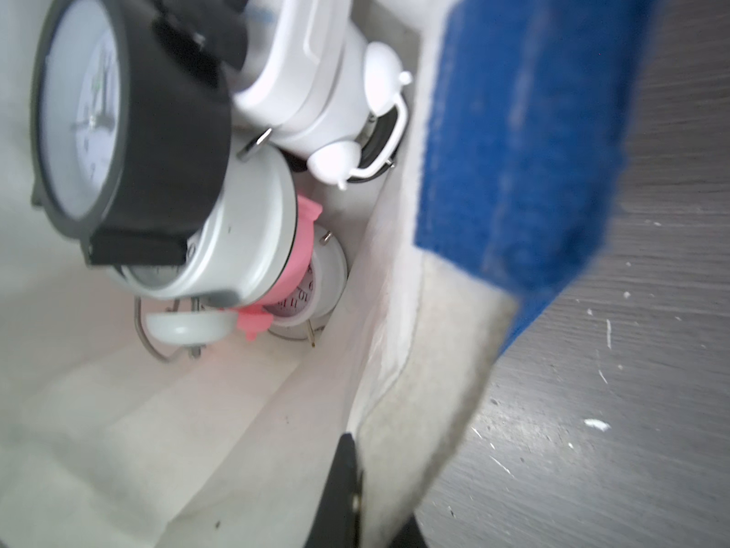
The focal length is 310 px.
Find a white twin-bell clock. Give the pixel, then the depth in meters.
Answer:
[324,90], 0.136 meters

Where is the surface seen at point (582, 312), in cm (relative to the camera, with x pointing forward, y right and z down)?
(19.7, 14.4, 2.3)

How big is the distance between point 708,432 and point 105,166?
1.072 feet

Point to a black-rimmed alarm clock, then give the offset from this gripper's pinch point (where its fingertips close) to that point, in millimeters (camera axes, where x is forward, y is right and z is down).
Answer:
(129,134), offset (8, -80, -93)

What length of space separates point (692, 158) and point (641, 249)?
5.0 cm

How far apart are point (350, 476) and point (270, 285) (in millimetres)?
112

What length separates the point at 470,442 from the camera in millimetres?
247

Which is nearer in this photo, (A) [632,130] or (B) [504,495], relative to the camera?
(A) [632,130]

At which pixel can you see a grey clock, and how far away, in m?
(244,227), 0.145 m

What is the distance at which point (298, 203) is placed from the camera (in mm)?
166

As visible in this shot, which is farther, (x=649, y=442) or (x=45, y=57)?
(x=649, y=442)

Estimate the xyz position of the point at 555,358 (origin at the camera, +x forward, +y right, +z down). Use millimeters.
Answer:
(208, 133, 55)

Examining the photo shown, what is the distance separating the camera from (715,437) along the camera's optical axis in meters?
0.17

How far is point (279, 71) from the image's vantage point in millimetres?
119

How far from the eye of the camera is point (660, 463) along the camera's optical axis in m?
0.18

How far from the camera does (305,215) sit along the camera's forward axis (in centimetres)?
18.2

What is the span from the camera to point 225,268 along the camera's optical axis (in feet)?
0.49

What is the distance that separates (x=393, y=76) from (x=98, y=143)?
0.427 ft

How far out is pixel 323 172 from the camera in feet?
0.56

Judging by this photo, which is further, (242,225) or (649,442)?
(649,442)
